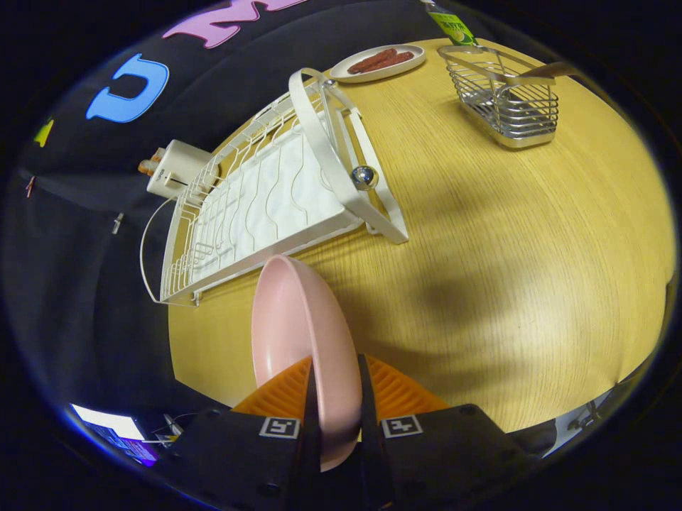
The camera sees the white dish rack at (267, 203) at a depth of 30.5 cm.
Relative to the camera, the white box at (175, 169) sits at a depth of 37.3 cm.
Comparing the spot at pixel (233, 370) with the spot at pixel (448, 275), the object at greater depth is the spot at pixel (233, 370).
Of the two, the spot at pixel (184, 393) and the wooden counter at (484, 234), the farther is the spot at pixel (184, 393).
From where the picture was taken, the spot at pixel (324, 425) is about 6.5 cm away.
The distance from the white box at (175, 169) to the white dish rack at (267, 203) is 29.3 cm.
